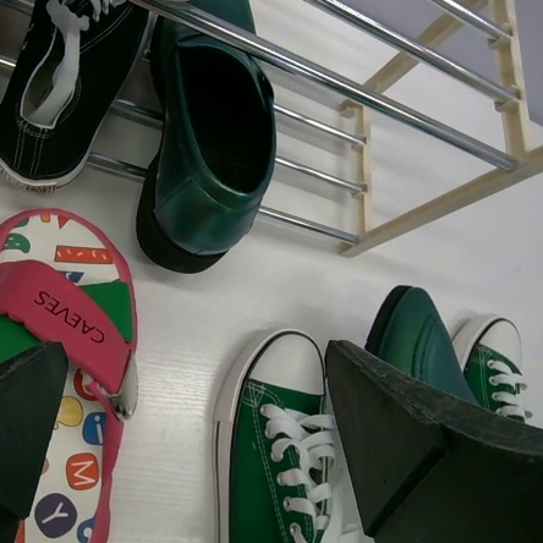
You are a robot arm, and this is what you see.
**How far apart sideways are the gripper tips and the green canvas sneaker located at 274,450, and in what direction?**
51 mm to the right.

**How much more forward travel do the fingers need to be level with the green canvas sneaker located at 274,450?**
52 mm.

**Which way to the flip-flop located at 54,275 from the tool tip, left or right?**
Left.

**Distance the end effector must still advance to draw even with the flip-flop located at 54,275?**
111 mm.

